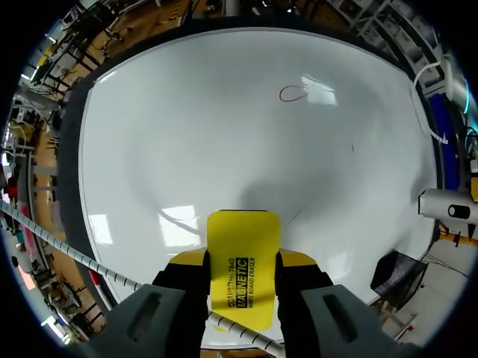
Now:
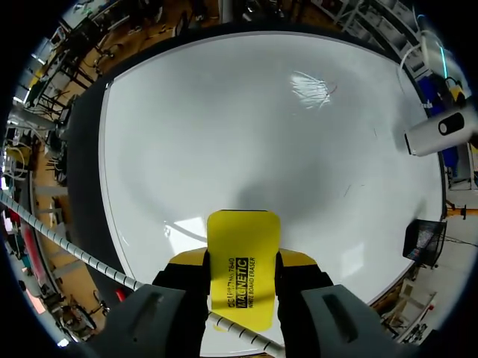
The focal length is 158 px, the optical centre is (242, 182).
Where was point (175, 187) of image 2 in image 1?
[126, 190]
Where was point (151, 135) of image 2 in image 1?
[113, 140]
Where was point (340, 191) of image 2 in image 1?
[285, 215]
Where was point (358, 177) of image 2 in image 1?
[315, 202]
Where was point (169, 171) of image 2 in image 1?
[123, 175]
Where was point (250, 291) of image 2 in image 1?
moved
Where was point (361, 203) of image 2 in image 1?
[313, 232]
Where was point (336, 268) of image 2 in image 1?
hidden
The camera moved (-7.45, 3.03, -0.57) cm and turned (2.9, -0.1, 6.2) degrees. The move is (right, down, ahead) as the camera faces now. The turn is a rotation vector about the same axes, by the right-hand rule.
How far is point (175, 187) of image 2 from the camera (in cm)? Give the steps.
In image 1: (126, 190)
Lens distortion: too large to triangulate
Estimated depth ≈ 17.5 cm
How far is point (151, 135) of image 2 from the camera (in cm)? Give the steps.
In image 1: (113, 140)
Lens distortion: too large to triangulate
Estimated depth ≈ 17.8 cm
